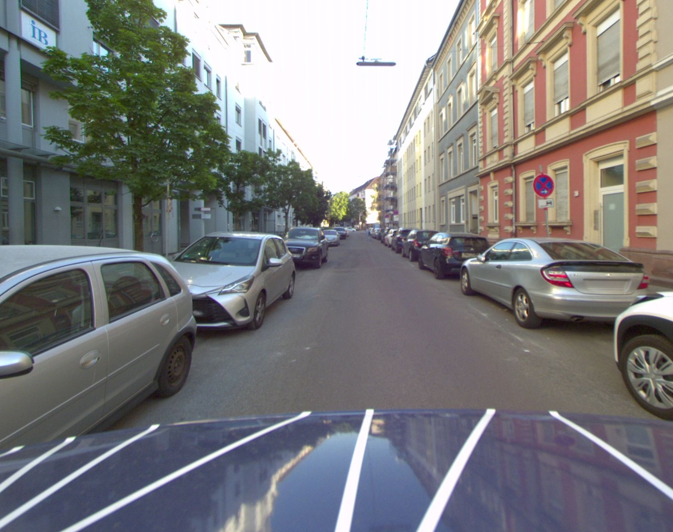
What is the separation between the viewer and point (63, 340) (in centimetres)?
259

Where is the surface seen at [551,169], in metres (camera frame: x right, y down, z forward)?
(7.59, -3.36, 11.53)

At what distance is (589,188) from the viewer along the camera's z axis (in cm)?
961

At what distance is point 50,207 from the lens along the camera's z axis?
1238 cm

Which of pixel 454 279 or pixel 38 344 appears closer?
pixel 38 344

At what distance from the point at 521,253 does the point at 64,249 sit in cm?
1418

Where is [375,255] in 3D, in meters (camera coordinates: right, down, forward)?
(2.38, -0.63, 20.47)

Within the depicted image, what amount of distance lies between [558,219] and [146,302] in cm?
1263

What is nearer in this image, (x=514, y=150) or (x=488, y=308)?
(x=488, y=308)

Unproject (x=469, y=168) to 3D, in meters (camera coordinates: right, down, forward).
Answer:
(8.12, -5.88, 20.34)

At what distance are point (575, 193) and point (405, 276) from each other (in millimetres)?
5919

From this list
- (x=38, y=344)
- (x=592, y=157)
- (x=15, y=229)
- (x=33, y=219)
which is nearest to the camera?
(x=38, y=344)

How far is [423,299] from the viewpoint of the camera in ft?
27.2

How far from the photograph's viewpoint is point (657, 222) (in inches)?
289

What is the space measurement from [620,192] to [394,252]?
570 inches

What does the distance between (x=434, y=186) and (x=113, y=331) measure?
28951 mm

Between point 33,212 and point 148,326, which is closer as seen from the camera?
point 148,326

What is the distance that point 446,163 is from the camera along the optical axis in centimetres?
2590

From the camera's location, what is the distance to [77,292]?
107 inches

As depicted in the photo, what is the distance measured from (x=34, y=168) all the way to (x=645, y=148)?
16729mm

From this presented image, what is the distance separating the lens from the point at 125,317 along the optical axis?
3.13 m

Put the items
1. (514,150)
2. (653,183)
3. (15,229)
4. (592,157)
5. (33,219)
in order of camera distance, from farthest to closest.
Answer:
(514,150)
(33,219)
(15,229)
(592,157)
(653,183)

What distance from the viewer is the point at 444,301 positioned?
8.09 m
